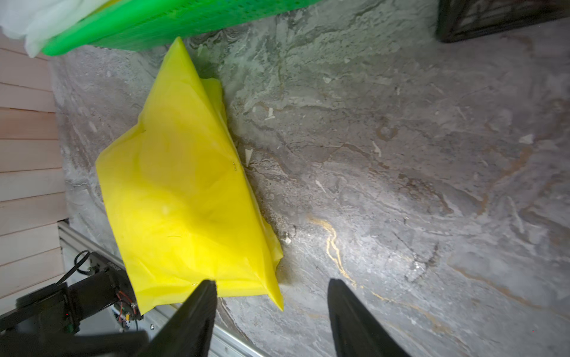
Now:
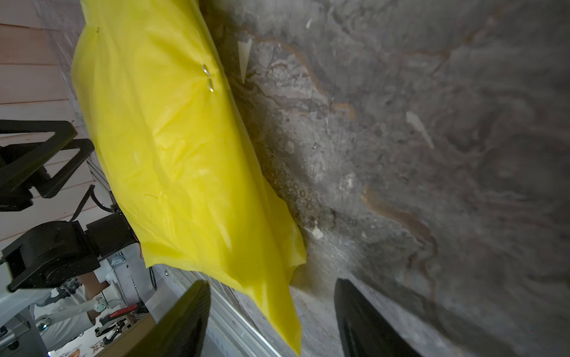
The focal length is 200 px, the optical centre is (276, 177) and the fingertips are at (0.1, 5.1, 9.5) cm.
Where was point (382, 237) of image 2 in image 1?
[316, 234]
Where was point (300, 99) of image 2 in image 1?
[276, 175]
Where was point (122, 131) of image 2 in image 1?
[153, 193]
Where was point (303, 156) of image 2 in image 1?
[278, 200]
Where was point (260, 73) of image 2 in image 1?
[256, 163]
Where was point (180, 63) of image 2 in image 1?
[220, 159]
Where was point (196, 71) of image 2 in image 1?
[228, 163]
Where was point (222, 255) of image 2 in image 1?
[239, 255]
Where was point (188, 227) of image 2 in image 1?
[210, 249]
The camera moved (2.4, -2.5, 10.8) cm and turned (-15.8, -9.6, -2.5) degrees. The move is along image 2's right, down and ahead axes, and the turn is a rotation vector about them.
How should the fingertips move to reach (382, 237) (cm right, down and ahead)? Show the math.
Same point in image 1: (316, 234)
Lens distortion: small
Without the rotation = (316, 234) rotated by (15.8, 9.6, 2.5) degrees = (349, 181)
Shift in y = 181 - 237 = -56 px
Pixels from centre = 181 - 177 = 4 px
Depth = (focal length * move down - pixels from centre * move ahead) / shift = (200 * (-2.5) - 4 * 10.8) / (-56) = (-500 - 43.2) / (-56) = -543.2 / (-56) = 9.7 cm
Right of the camera = (x - centre x) * depth / focal length = (382 - 276) * 9.7 / 200 = 5.1 cm
Down from the camera = (y - centre y) * depth / focal length = (237 - 177) * 9.7 / 200 = 2.9 cm
Offset = (right, down, depth) - fingertips = (5.1, 2.9, 9.7) - (0.1, 5.1, 9.5) = (5.0, -2.2, 0.2) cm
Between the fingers? no
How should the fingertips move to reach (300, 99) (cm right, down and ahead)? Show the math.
Same point in image 1: (276, 175)
Lens distortion: small, but non-square pixels can throw off triangulation
Depth by eye ~ 9.2 cm
Right of the camera ~ 1.1 cm
Down from the camera ~ -3.3 cm
Offset = (right, down, depth) - fingertips = (1.1, -3.3, 9.2) - (0.1, 5.1, 9.5) = (1.0, -8.4, -0.3) cm
Between the fingers? no
